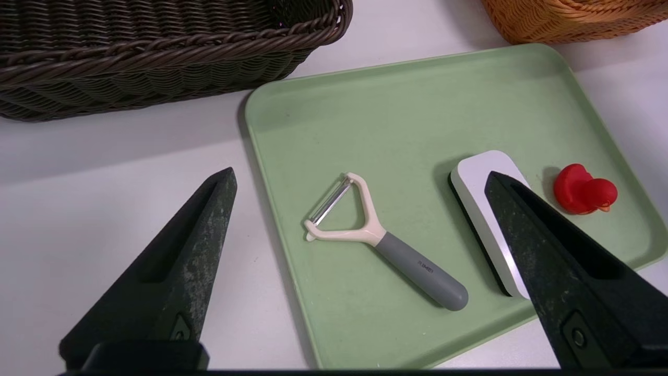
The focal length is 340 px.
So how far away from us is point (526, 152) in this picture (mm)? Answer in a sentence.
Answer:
The depth of point (526, 152) is 353 mm.
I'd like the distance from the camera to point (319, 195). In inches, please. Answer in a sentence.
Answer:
Point (319, 195) sits 11.5 in from the camera.
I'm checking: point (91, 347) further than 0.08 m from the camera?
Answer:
No
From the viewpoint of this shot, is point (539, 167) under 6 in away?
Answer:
No
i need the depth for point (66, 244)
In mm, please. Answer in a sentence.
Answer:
In camera coordinates, point (66, 244) has a depth of 243 mm.
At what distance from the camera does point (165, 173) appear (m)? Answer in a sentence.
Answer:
Measured from the camera, point (165, 173) is 0.275 m away.
